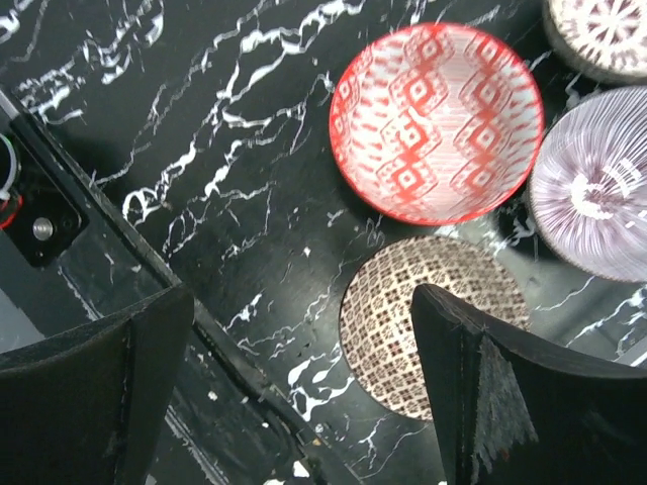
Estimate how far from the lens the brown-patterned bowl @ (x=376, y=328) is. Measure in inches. The distance between the lens and the brown-patterned bowl @ (x=376, y=328) is 11.3 inches.
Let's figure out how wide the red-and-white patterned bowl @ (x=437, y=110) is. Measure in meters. Measured across, the red-and-white patterned bowl @ (x=437, y=110) comes to 0.117 meters.
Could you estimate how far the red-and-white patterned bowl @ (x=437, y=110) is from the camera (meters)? The red-and-white patterned bowl @ (x=437, y=110) sits 0.267 meters from the camera.
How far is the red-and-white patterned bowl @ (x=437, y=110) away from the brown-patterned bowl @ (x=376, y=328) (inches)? The red-and-white patterned bowl @ (x=437, y=110) and the brown-patterned bowl @ (x=376, y=328) sit about 6.2 inches from each other.
